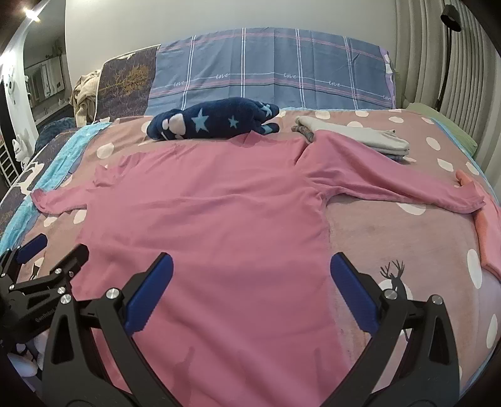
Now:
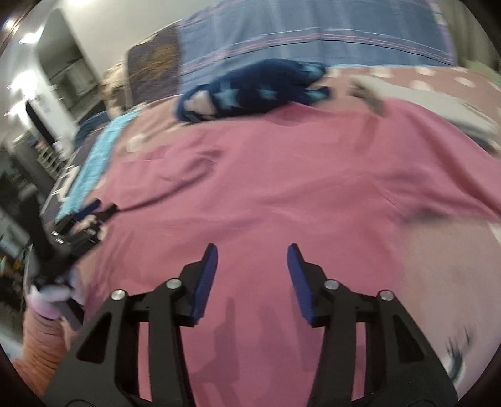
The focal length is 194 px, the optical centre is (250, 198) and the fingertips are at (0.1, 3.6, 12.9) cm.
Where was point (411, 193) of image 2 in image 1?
[329, 184]
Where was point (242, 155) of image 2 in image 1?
[210, 164]
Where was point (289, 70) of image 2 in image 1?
[253, 108]
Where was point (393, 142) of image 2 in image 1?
[317, 156]
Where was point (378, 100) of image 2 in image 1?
[312, 133]
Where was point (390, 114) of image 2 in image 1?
[317, 140]
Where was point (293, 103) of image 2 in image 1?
[252, 132]
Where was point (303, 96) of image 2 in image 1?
[260, 128]
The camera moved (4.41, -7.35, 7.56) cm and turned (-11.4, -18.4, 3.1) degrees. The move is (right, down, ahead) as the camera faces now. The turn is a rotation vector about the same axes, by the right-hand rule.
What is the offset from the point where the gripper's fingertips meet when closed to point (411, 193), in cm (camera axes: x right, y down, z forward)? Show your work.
Same point in image 1: (329, 184)
Lens distortion: large, but it mostly cancels out here
With the camera's turn undone = (329, 184) rotated by (11.4, 18.4, -3.1) degrees = (420, 128)
Shift in y = 128 − 193 = -65 px
Pixels from centre = 128 − 198 = -70 px
Depth = (focal length × move down − pixels from centre × move ahead) / shift = (194 × (-7.35) − (-70) × 7.56) / (-65) = (-1425.9 − (-529.2)) / (-65) = -896.7 / (-65) = 13.8 cm
Right of the camera ≈ 15.4 cm
Down from the camera ≈ -0.5 cm
From the fingertips = (right, down, depth) − fingertips = (15.4, -0.5, 13.8) − (0.1, 3.6, 12.9) = (15.3, -4.1, 0.9) cm
Between the fingers? no
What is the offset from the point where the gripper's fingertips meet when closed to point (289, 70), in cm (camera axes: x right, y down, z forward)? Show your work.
Same point in image 1: (253, 108)
Lens distortion: too large to triangulate
Estimated depth ≈ 24.7 cm
Right of the camera ≈ 6.0 cm
Down from the camera ≈ -19.8 cm
From the fingertips = (right, down, depth) − fingertips = (6.0, -19.8, 24.7) − (0.1, 3.6, 12.9) = (5.9, -23.4, 11.8) cm
Between the fingers? no
